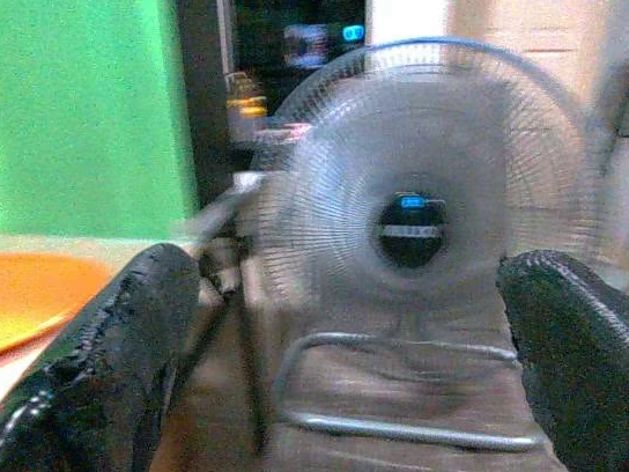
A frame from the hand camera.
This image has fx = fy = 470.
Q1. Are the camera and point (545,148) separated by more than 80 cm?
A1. No

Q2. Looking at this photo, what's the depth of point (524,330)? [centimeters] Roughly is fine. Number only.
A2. 9

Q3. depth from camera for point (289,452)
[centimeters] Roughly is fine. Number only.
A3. 58

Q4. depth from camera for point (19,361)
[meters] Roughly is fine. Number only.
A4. 0.34

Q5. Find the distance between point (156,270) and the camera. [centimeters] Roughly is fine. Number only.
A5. 8

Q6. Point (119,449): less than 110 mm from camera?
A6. Yes

